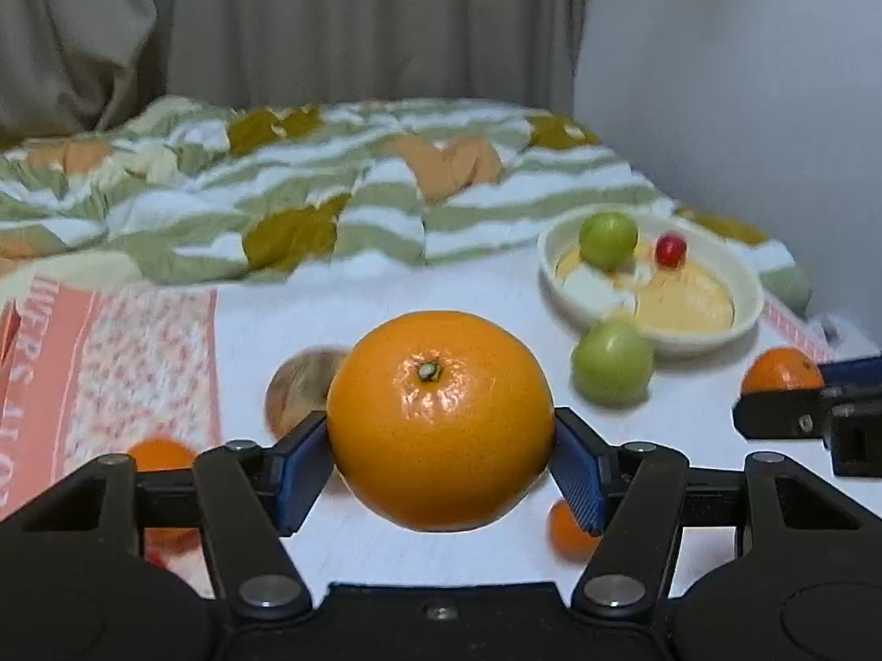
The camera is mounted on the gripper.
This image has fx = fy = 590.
Can you estimate how wide the large orange at [438, 406] actually is (centimeters)? Tell me briefly.
5.2 cm or so.
Judging from the image, how far is the large orange at [438, 406] from the red fruit at [669, 250] (centimeters)? Tell me briefly.
Best guess: 44.6 cm.
